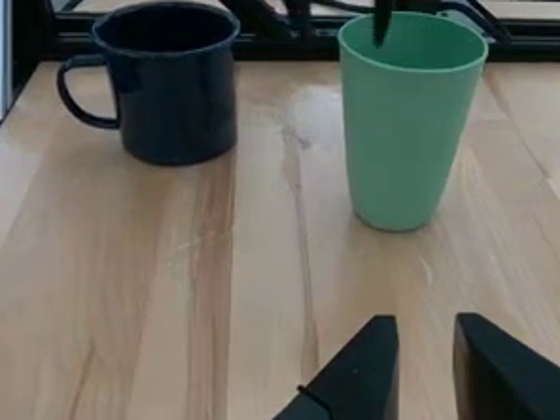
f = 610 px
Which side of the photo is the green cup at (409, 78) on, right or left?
right
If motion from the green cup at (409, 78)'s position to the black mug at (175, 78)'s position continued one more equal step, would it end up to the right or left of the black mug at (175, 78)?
left
